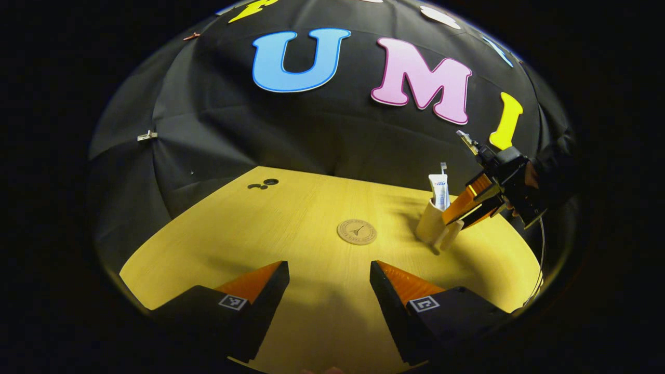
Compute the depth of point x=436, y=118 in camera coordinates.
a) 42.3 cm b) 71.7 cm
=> a)
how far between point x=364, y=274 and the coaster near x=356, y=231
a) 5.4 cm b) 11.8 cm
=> b)
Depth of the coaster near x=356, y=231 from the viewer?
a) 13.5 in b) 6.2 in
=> a)
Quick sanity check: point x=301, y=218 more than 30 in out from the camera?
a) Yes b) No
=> b)
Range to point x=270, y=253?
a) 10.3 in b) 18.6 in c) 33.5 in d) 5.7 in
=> a)
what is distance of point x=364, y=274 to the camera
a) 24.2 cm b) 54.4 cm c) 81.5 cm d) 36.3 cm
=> a)
